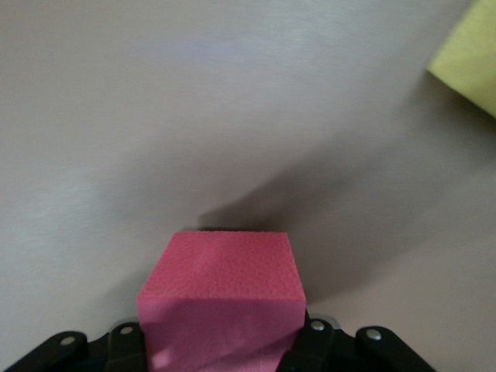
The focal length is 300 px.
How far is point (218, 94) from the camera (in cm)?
15.1
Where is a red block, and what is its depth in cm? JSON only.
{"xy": [222, 304], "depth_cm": 10.4}
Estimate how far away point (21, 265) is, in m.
0.18
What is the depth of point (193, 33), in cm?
14.4
